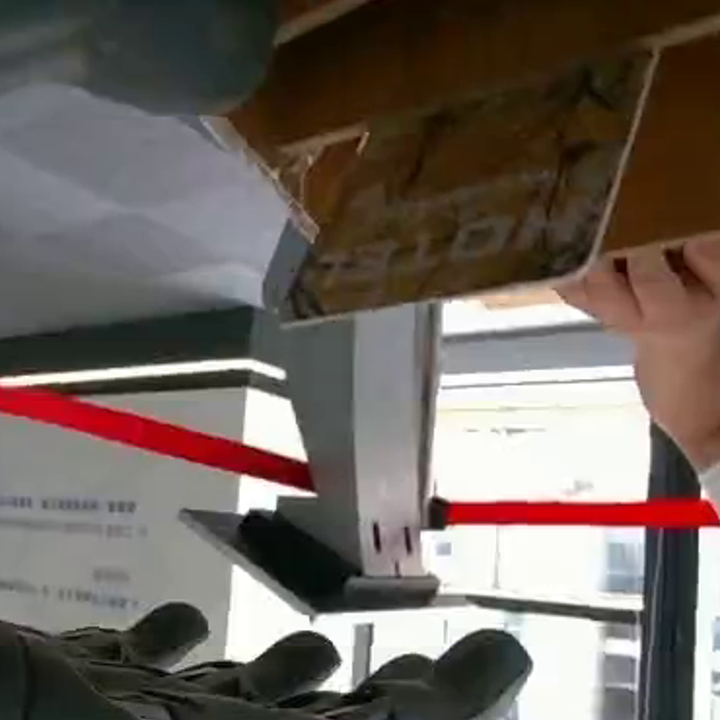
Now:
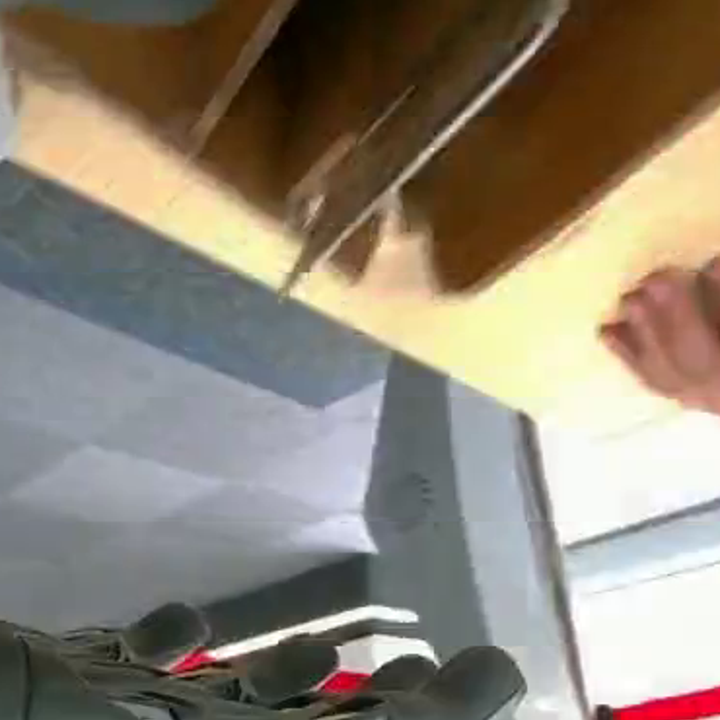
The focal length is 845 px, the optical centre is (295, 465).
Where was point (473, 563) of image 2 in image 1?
[355, 358]
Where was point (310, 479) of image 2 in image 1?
[213, 225]
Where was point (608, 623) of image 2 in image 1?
[462, 415]
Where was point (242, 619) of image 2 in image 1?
[119, 348]
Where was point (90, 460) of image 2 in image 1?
out of view
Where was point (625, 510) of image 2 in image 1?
[506, 316]
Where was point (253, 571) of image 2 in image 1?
[138, 303]
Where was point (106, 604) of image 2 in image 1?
out of view
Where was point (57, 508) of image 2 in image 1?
out of view
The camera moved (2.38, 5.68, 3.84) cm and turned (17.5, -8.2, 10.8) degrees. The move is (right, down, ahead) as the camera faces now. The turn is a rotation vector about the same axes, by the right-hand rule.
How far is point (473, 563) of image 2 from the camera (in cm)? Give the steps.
In image 1: (355, 358)
Lens distortion: small
With the camera's turn undone = (355, 358) rotated by (-17.5, 8.2, -10.8) degrees = (483, 596)
Shift in y = 596 - 563 = 33 px
Pixels from centre = 596 - 465 = 131 px
Depth = (focal length · move down - pixels from centre · move ahead) / shift = (845 · 5.68 - 131 · 3.84) / 33 = (4799.6 - 503.04) / 33 = 4296.56 / 33 = 130.2 cm
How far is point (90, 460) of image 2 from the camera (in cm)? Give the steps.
In image 1: out of view, so can't triangulate
Depth by eye ≈ 239.9 cm
